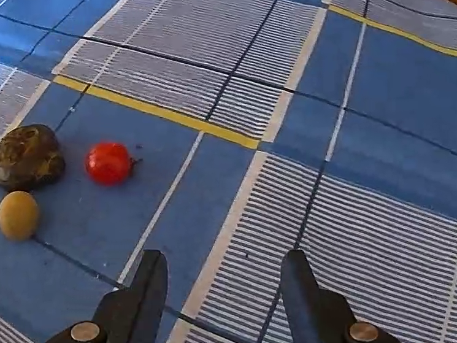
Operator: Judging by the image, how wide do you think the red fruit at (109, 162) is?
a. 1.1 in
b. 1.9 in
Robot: a
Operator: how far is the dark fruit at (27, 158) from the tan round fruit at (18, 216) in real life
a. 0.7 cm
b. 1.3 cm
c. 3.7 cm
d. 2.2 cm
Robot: c
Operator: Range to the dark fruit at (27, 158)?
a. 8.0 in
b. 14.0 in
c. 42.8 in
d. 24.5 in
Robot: a
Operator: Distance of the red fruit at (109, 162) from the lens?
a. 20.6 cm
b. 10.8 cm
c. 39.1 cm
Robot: a
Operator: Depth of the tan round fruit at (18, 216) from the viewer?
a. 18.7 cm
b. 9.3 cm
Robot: a
